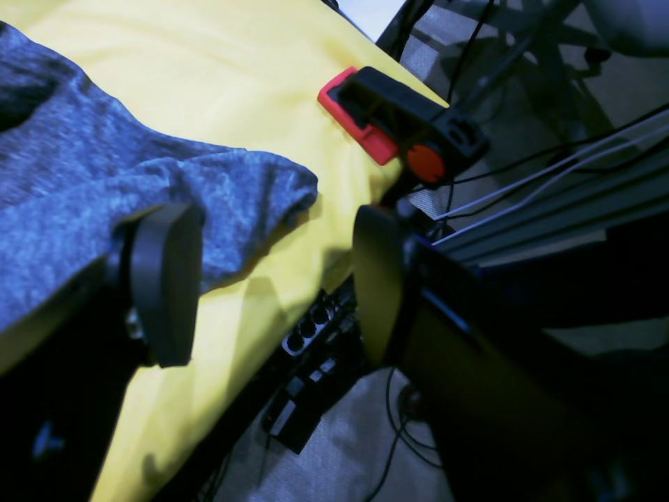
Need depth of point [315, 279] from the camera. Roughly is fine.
19 cm.
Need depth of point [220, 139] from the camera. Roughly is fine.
19 cm.
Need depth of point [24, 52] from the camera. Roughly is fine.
16 cm.
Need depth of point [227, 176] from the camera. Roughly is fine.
17 cm.
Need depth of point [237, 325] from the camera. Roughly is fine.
18 cm.
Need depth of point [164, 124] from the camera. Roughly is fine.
19 cm.
